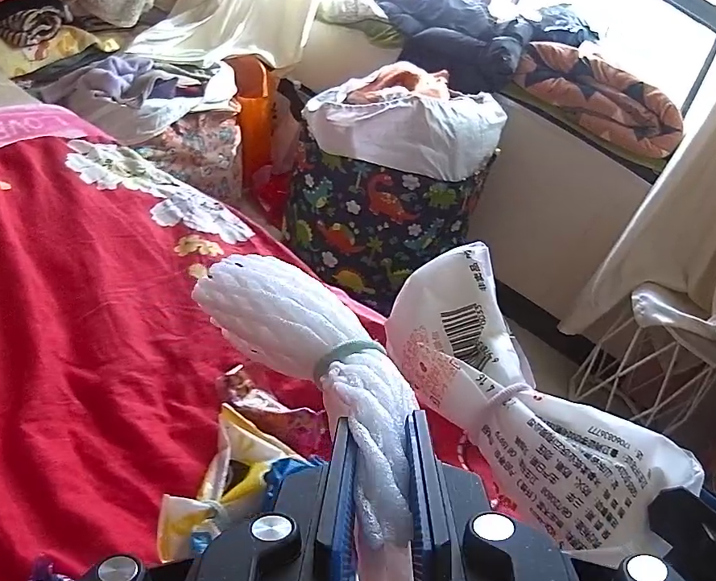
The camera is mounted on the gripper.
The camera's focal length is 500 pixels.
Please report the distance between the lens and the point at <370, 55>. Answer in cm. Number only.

156.5

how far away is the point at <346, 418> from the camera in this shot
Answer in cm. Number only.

11.7

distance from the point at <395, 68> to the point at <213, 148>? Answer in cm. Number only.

56.6

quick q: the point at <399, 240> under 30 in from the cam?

Nope.

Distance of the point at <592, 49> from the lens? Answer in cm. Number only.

131.1

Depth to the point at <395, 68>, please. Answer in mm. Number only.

1210

